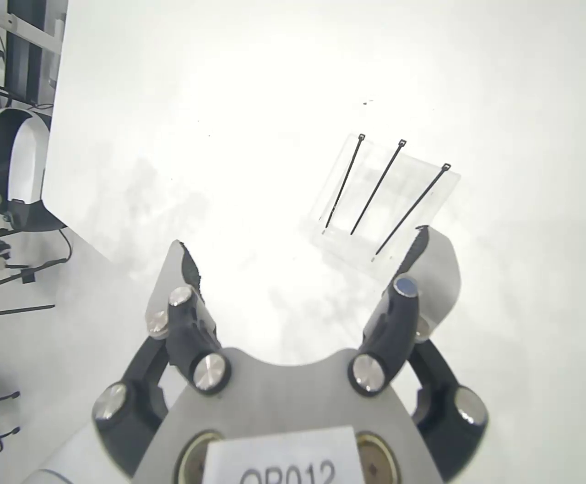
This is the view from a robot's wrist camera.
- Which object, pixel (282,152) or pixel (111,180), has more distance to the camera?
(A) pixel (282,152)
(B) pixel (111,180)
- B
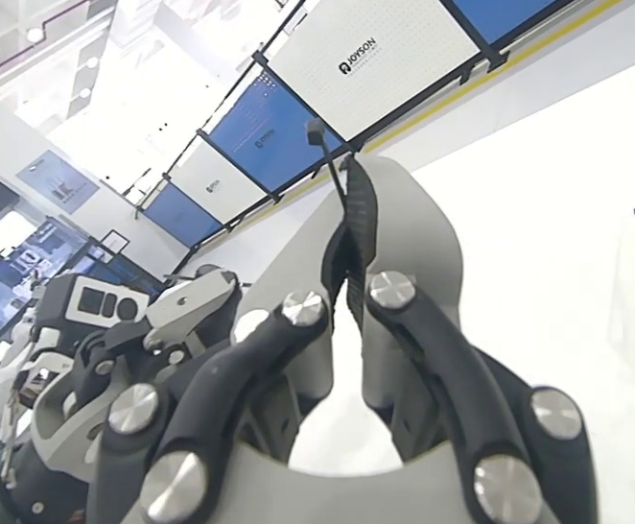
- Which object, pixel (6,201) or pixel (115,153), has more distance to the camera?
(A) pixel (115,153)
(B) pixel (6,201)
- A
